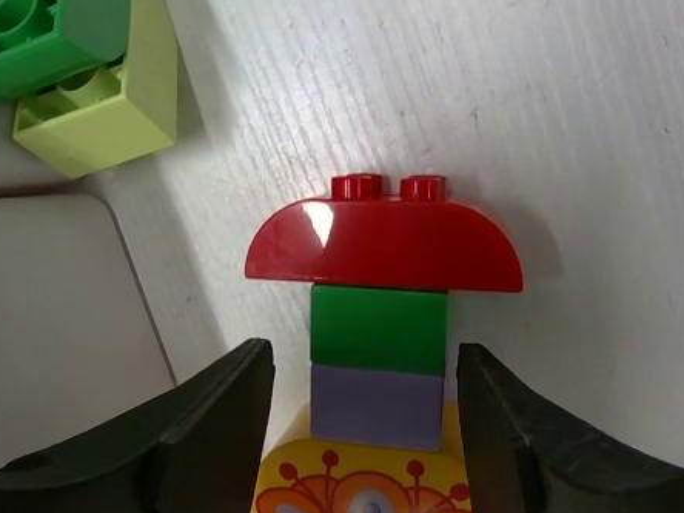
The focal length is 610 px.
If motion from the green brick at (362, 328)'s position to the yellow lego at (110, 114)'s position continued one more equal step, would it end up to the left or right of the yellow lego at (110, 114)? Left
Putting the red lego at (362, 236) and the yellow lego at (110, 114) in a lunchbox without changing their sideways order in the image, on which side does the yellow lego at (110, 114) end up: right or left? Left
